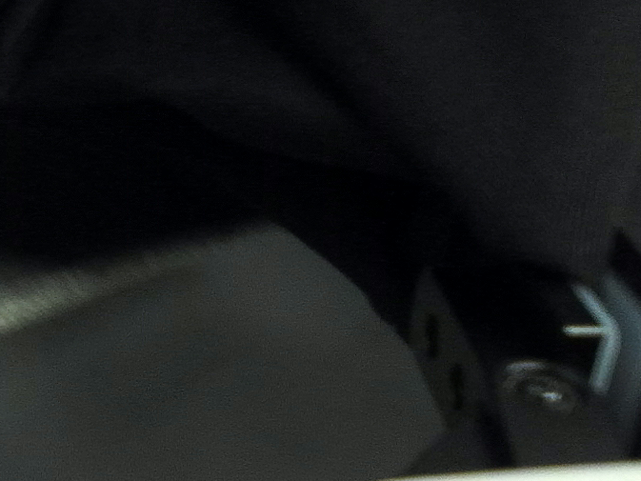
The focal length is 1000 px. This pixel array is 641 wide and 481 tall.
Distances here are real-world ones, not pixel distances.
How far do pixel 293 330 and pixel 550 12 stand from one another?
1.053ft

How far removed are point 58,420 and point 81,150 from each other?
22.2 centimetres

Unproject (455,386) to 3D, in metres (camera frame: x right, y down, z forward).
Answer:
(0.017, 0.019, 0.138)

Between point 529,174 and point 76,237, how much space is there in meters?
0.125

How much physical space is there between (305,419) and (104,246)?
0.692 ft

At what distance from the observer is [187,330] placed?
1.467ft

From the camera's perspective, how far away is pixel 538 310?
0.133 metres

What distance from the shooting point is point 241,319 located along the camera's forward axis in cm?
45.2

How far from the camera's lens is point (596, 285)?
138mm

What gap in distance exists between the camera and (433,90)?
0.457ft

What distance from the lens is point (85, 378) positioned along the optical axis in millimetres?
433

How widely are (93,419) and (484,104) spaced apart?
32.3cm

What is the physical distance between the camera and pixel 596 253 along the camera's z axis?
0.457 feet

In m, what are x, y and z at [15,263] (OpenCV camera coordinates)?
(-0.069, 0.005, 0.222)

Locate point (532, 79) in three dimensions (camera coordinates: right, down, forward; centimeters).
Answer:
(2.6, -2.1, 13.8)

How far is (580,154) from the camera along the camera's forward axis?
13.7 cm

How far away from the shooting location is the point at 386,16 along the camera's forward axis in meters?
0.141

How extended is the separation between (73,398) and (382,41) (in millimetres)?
324
